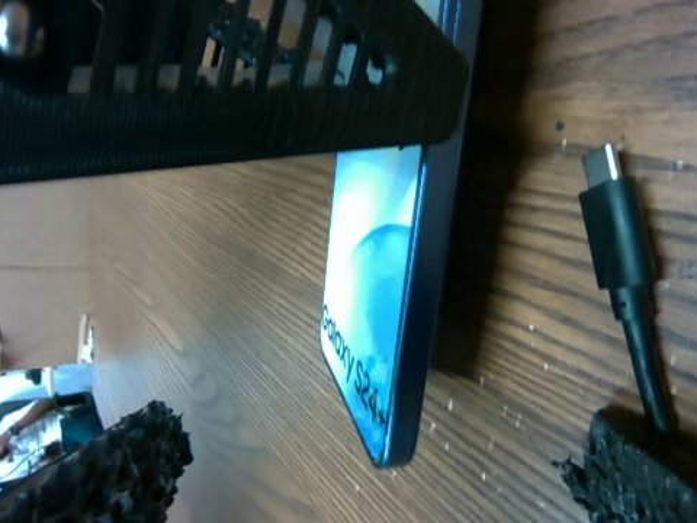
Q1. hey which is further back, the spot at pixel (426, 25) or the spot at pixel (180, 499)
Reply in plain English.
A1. My answer is the spot at pixel (180, 499).

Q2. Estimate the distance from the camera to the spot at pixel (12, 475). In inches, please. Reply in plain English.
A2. It's 96.5 in away.

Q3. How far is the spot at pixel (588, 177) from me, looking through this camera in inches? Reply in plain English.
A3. Roughly 3.6 in from the viewpoint.

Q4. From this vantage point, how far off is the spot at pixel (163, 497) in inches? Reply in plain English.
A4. Close to 3.6 in.

